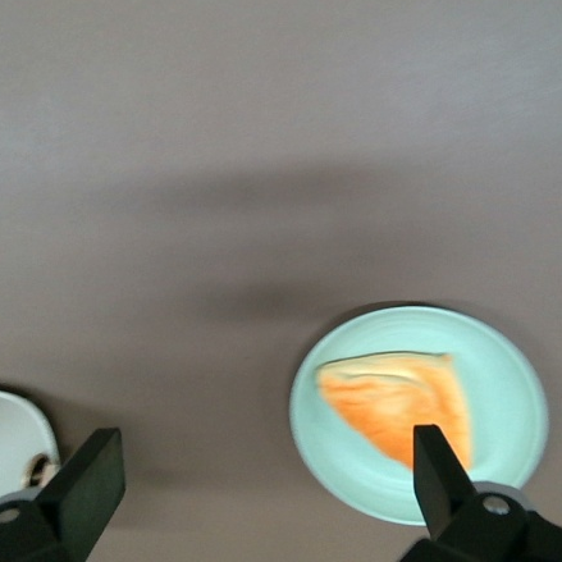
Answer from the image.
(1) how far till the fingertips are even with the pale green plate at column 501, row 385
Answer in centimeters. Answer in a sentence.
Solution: The pale green plate at column 501, row 385 lies ahead of the gripper tips, along the gripper axis, by 23.2cm.
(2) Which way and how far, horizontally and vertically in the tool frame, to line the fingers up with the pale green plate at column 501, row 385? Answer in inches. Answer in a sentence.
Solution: To line the gripper up with the pale green plate at column 501, row 385 in its own frame, it should move 6.6in to the right and 3.2in down.
